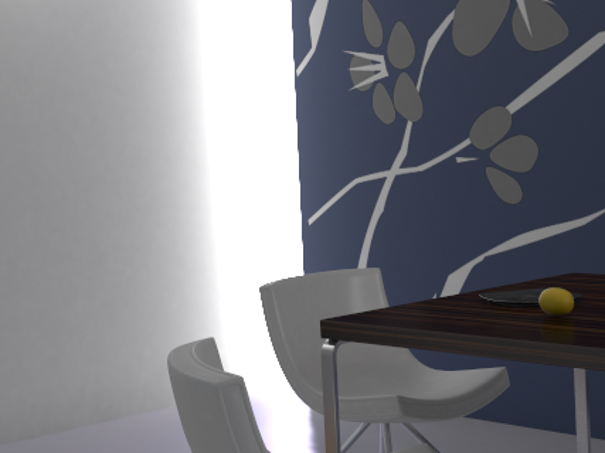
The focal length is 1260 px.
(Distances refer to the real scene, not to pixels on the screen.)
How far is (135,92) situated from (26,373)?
4.51ft

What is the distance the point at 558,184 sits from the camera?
16.7ft

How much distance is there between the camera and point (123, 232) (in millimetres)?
5735

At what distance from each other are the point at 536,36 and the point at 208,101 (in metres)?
1.72

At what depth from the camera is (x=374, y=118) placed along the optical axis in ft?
18.8

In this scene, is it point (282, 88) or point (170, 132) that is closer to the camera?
point (170, 132)

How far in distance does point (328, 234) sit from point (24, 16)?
1.76 meters

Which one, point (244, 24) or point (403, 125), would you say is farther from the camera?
point (244, 24)

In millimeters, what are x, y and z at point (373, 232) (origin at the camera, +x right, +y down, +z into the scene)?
(322, 27, 5803)

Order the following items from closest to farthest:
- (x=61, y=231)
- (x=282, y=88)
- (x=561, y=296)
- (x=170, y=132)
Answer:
(x=561, y=296), (x=61, y=231), (x=170, y=132), (x=282, y=88)

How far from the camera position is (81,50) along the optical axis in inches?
218

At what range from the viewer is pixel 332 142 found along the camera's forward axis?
593cm

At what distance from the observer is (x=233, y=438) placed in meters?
2.35

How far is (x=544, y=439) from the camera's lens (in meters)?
5.09

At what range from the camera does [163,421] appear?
18.5ft

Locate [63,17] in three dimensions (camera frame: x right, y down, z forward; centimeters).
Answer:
(-106, -92, 547)

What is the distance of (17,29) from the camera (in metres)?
5.30

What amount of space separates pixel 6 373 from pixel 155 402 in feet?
2.74

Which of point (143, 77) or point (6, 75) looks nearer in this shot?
point (6, 75)

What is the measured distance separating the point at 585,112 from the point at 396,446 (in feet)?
4.96

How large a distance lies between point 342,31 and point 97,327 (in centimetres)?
177

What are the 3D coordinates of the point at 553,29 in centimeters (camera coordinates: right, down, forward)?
(100, -79, 504)

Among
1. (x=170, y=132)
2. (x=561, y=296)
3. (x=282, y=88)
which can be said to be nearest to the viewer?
(x=561, y=296)
